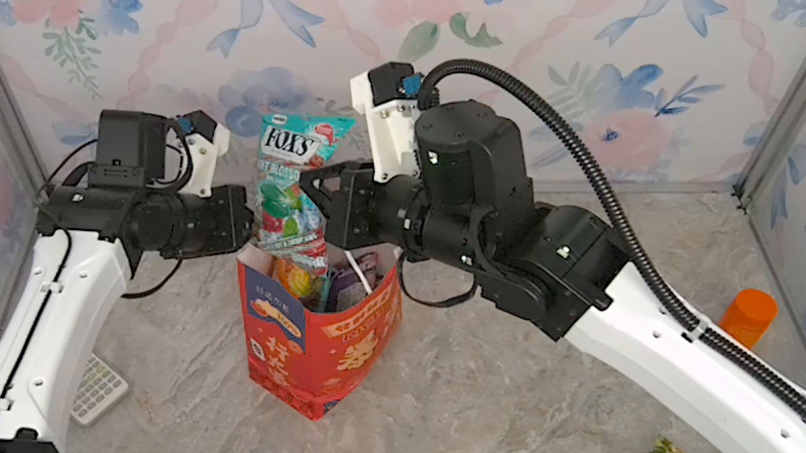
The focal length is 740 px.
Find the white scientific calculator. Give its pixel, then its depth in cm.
(99, 388), 97.9 cm
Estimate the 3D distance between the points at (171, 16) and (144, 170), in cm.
47.6
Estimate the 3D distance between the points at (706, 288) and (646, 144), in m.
0.258
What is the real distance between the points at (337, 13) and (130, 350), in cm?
55.3
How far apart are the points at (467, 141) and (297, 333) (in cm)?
38.7
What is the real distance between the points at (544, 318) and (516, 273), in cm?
3.6
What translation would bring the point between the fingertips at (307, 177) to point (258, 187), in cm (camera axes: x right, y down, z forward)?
-5.3, 0.3, 5.8
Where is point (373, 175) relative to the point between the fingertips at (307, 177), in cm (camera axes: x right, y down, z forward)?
5.7, 0.9, -8.8
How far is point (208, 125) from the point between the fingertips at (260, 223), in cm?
12.8
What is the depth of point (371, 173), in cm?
58.9
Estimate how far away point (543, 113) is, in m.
0.468
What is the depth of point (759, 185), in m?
1.230
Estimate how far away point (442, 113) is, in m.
0.516
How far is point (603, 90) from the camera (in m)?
1.128
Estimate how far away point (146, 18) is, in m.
1.029
